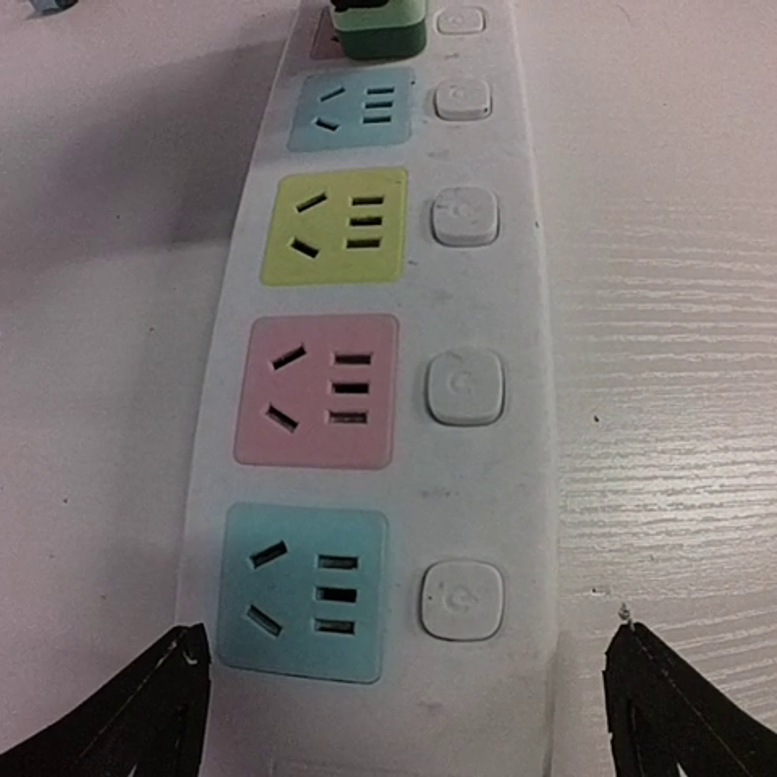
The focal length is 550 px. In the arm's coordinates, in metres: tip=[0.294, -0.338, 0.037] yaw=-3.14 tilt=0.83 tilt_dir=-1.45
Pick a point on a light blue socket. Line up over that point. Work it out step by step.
Light blue socket: at (306, 590)
Where the gripper would land: (407, 663)
Error right in the image: about -0.020 m
Error up in the image: about 0.014 m
Image right, in the arm's axes = (cos(yaw), sin(yaw)) = (cos(-3.14), sin(-3.14)) = (-1.000, -0.002)
Image up, in the arm's axes = (-sin(yaw), cos(yaw)) = (0.002, -1.000)
Move = error right * image right + error up * image up = -0.020 * (-1.000, -0.002) + 0.014 * (0.002, -1.000) = (0.020, -0.014) m
Goal = tip + move = (0.294, -0.338) + (0.020, -0.014) = (0.314, -0.352) m
Distance to move = sqrt(0.020^2 + (-0.014)^2) = 0.024 m
Already lined up (within 0.02 m)? 0.024 >= 0.02, so no
